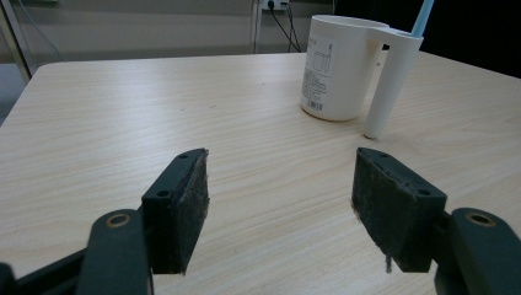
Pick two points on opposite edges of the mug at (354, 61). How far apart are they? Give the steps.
Physical size ≈ 11.2 cm
Endpoints: (334, 119), (370, 20)
Size in pixels = √((370 - 334)² + (119 - 20)²) = 105 px
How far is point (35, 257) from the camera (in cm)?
12.4
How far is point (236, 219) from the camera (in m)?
0.157
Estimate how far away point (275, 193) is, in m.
0.179
